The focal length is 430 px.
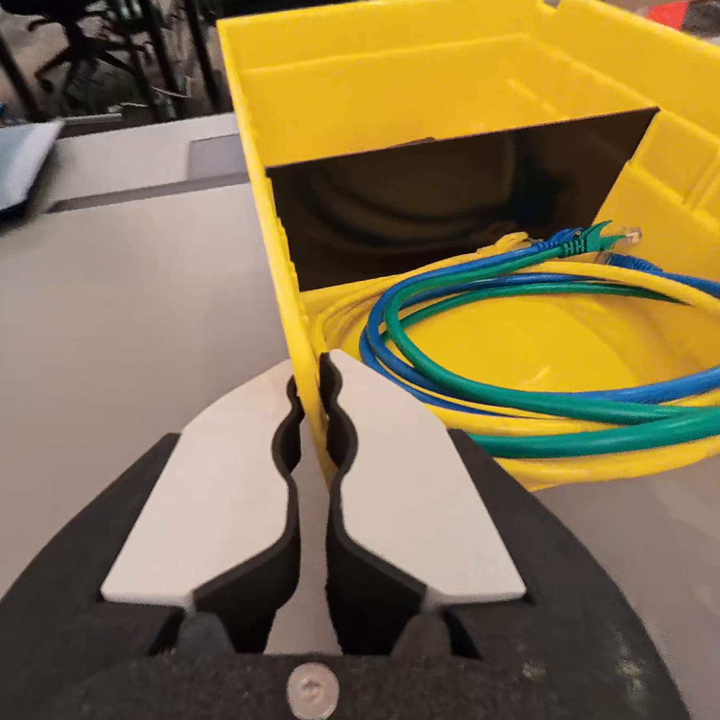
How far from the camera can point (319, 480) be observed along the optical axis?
0.249 meters

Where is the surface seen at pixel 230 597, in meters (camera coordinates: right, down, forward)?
(-0.020, 0.036, 0.061)

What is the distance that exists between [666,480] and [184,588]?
0.901 feet

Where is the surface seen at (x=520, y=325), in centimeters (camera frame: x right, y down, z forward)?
(8.3, -1.7, 23.8)

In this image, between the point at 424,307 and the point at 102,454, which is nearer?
the point at 424,307

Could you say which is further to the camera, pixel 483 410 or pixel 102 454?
pixel 102 454

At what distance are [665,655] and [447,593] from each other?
0.207 metres

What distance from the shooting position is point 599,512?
0.238m

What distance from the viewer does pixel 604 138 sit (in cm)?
23.9

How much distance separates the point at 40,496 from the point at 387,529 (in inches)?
10.59

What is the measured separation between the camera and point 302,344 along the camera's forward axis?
0.115 meters

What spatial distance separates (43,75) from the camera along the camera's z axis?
2.534m

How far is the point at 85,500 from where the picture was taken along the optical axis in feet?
0.785

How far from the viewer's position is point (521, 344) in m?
0.230

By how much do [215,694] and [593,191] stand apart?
291 mm

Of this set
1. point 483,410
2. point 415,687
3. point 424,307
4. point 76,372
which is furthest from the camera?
point 76,372

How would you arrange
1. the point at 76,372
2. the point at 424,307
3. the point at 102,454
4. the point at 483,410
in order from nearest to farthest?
the point at 483,410 < the point at 424,307 < the point at 102,454 < the point at 76,372

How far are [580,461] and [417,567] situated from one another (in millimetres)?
89

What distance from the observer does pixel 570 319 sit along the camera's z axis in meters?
0.242

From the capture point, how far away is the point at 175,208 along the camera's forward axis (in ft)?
1.430

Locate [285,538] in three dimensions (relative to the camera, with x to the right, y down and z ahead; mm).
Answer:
(-13, 30, 68)

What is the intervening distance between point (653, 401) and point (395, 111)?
0.903ft
